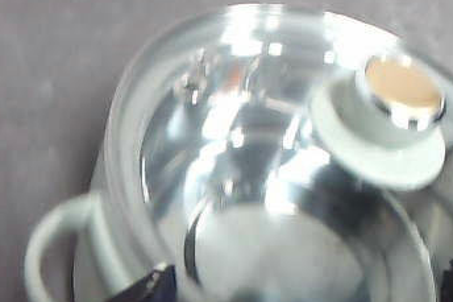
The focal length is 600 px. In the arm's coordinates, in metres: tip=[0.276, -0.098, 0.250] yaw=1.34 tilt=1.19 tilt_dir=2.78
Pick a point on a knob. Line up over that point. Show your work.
Knob: pixel (387, 115)
Spot straight below the gripper: below the image
Gap right in the image: about 0.048 m
Gap up in the image: about 0.124 m
Image right, in the arm's axes = (cos(yaw), sin(yaw)) = (cos(1.34), sin(1.34)) = (0.229, 0.973)
Image up, in the arm's axes = (-sin(yaw), cos(yaw)) = (-0.973, 0.229)
Move = gap right * image right + gap up * image up = 0.048 * (0.229, 0.973) + 0.124 * (-0.973, 0.229) = (-0.110, 0.075) m
Target = tip + move = (0.276, -0.098) + (-0.110, 0.075) = (0.166, -0.023) m
Length of the move = sqrt((-0.110)^2 + 0.075^2) = 0.133 m
Lined up already (within 0.02 m)? 0.133 >= 0.02, so no
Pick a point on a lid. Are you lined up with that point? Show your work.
Lid: pixel (277, 162)
Spot straight below the gripper: below the image
Gap right in the image: about 0.029 m
Gap up in the image: about 0.218 m
Image right, in the arm's axes = (cos(yaw), sin(yaw)) = (cos(1.34), sin(1.34)) = (0.229, 0.973)
Image up, in the arm's axes = (-sin(yaw), cos(yaw)) = (-0.973, 0.229)
Move = gap right * image right + gap up * image up = 0.029 * (0.229, 0.973) + 0.218 * (-0.973, 0.229) = (-0.205, 0.078) m
Target = tip + move = (0.276, -0.098) + (-0.205, 0.078) = (0.071, -0.020) m
Length of the move = sqrt((-0.205)^2 + 0.078^2) = 0.219 m
Lined up (within 0.02 m)? 0.219 >= 0.02, so no
